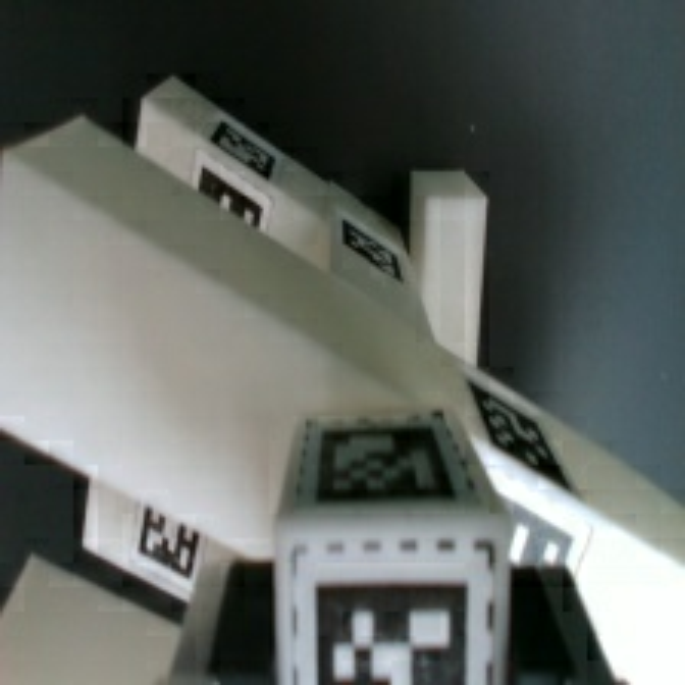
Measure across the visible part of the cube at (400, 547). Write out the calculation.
Physical size ≈ 3.0 cm
Edge pixels: (276, 547), (506, 547)
Size in the image = 506 - 276 = 230 px
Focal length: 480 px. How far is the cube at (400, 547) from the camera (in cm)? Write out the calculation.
Distance from the camera = focal length × physical size / size in the image = 480 × 3.0 / 230 = 6.3 cm
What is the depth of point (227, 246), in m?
0.103
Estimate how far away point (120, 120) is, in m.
0.180
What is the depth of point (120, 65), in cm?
17.6
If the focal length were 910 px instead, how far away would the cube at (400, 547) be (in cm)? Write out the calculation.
Distance from the camera = focal length × physical size / size in the image = 910 × 3.0 / 230 = 11.9 cm
